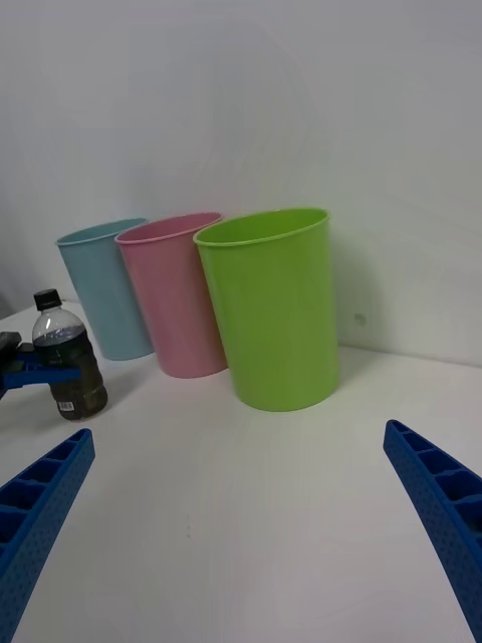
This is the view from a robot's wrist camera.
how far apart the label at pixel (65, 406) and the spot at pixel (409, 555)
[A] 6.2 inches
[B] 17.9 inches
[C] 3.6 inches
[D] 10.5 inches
[B] 17.9 inches
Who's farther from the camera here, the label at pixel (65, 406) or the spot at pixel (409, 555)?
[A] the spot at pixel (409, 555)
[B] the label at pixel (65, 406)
[B] the label at pixel (65, 406)
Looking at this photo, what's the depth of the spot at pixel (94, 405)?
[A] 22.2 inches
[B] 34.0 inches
[A] 22.2 inches
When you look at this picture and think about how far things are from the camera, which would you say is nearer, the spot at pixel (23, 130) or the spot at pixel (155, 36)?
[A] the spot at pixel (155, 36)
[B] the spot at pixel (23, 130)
[A] the spot at pixel (155, 36)
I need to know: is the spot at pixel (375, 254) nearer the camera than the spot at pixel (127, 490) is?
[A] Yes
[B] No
[B] No
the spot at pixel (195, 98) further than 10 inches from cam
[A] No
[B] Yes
[B] Yes
